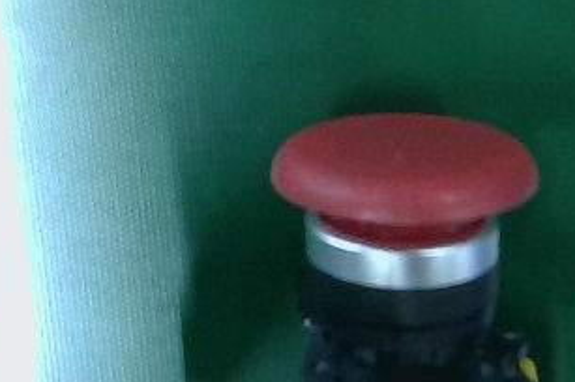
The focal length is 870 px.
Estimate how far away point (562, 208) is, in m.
0.153
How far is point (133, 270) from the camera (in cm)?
16.0
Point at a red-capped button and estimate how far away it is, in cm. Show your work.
Location: (390, 178)
Endpoints: (272, 179), (536, 179)
Span in the image = 536 - 272 = 264 px
True span ≈ 4.1 cm
Distance = focal length * true span / span in the image = 870 * 4.1 / 264 = 13.5 cm
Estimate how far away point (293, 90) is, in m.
0.153
